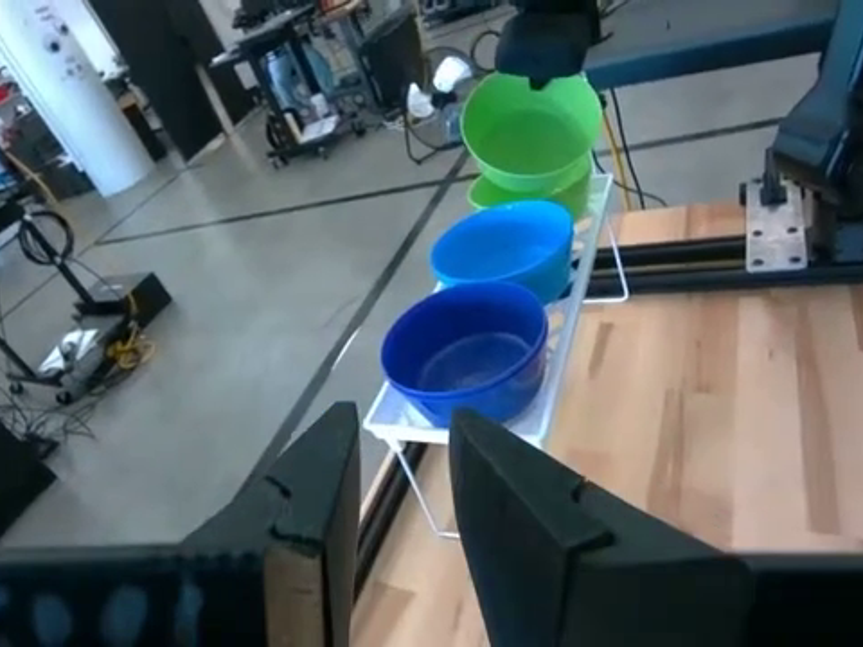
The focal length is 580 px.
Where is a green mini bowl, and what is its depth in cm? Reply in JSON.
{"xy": [527, 126], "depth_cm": 54.9}
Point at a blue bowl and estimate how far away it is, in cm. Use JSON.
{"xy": [504, 245], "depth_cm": 52.9}
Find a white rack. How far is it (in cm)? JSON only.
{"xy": [396, 423], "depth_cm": 42.3}
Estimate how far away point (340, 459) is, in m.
0.082
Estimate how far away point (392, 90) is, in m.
4.144
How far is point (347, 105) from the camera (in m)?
4.563
